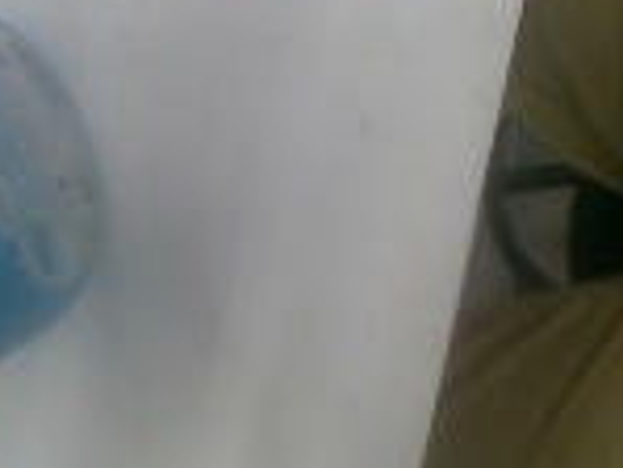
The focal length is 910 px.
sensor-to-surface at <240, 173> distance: 286 mm
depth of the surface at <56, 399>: 299 mm
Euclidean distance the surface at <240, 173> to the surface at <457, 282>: 79 mm
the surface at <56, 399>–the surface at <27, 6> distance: 128 mm
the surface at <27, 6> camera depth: 269 mm
